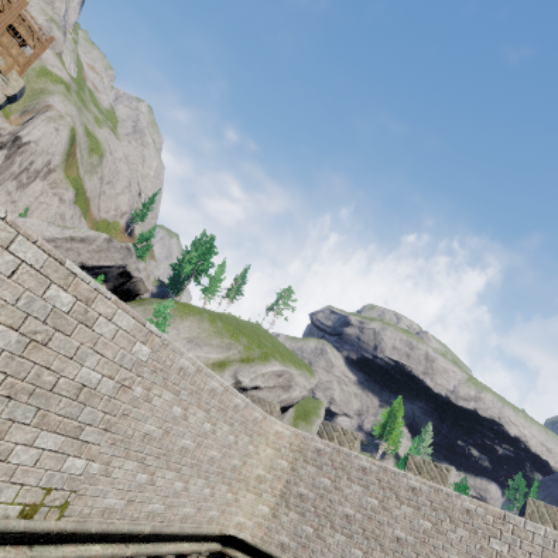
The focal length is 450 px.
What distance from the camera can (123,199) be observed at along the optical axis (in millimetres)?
81328

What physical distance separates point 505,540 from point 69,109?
81.3 m

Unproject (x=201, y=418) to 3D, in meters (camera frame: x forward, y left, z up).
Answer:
(7.83, 1.27, -2.40)

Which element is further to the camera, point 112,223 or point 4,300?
point 112,223

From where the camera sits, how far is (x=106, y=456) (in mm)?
6013

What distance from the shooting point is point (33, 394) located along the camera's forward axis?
4855 millimetres

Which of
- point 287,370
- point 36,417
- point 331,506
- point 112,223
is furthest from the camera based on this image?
point 112,223

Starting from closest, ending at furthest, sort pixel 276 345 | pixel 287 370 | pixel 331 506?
pixel 331 506, pixel 287 370, pixel 276 345

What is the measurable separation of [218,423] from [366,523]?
3994 millimetres

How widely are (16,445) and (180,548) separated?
492cm

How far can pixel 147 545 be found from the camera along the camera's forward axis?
753cm

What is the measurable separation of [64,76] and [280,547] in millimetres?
87773

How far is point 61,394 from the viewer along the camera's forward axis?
5161 millimetres

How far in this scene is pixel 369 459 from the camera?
9902 millimetres

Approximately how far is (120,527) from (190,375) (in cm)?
225

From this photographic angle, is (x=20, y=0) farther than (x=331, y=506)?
Yes

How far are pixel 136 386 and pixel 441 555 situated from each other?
23.0 ft

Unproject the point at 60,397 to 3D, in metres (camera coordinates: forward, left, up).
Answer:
(5.15, 2.33, -1.30)

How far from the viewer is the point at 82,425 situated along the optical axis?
5.53 meters

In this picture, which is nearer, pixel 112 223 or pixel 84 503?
pixel 84 503

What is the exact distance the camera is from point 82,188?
71.7 m

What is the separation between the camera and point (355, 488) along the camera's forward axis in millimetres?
9701

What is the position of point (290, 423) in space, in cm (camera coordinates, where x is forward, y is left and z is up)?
(6288, -193, -2026)
